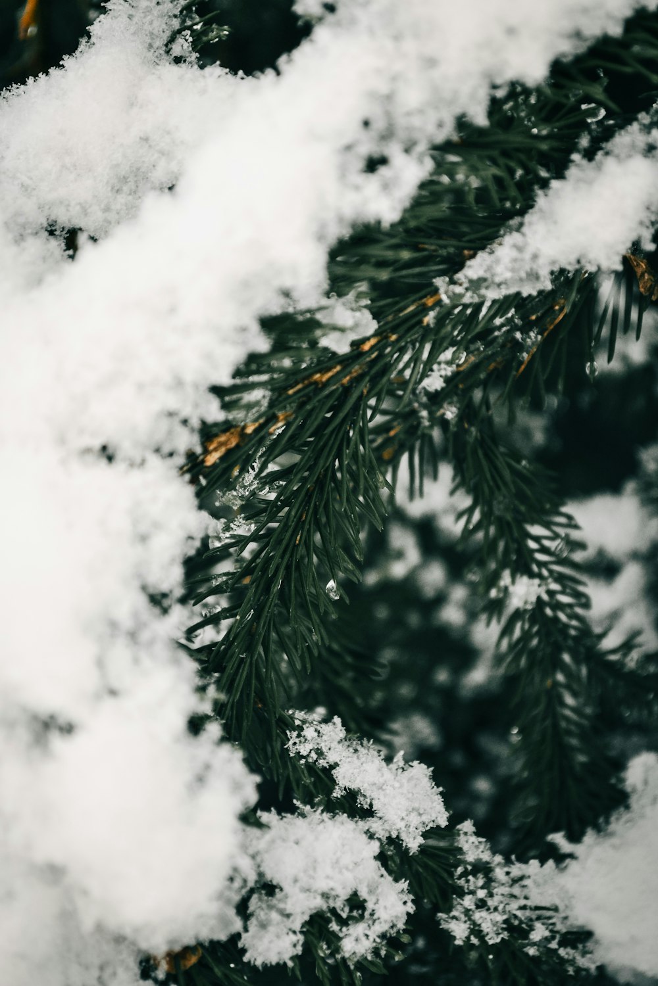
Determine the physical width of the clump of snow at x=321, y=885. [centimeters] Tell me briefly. The clump of snow at x=321, y=885: about 4 cm.
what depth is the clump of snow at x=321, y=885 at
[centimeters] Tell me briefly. Roughly 21 cm.
